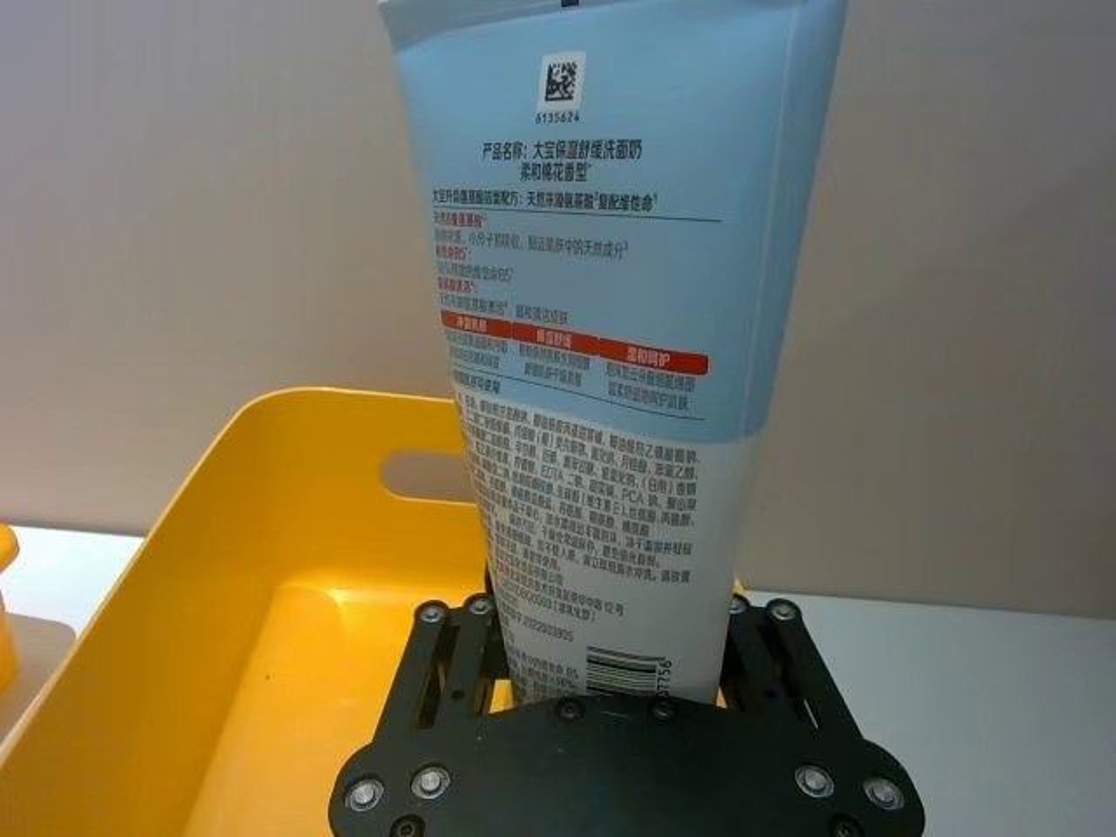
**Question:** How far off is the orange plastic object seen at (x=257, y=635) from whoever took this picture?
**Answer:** 32.9cm

